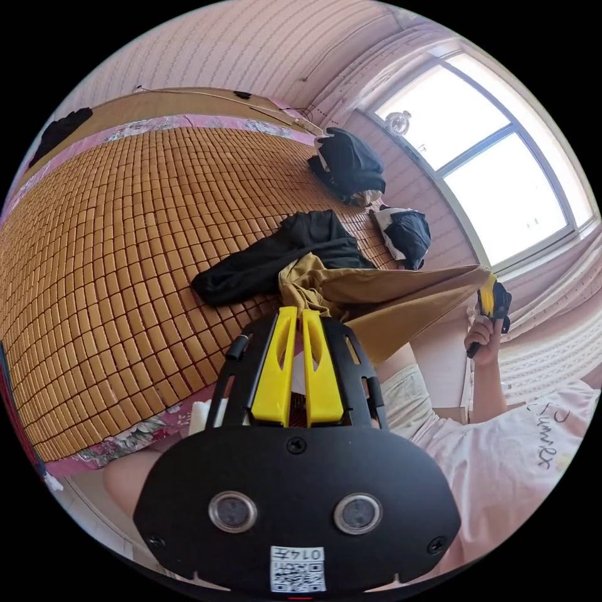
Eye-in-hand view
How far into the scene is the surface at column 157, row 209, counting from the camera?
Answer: About 26.0 centimetres.
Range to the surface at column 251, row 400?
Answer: About 6.3 centimetres.
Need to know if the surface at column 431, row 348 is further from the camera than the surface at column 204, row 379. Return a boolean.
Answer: True
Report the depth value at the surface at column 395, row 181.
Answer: About 119.0 centimetres.
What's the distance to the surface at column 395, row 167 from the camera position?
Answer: About 113.0 centimetres.
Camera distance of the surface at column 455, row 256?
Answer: About 110.6 centimetres.
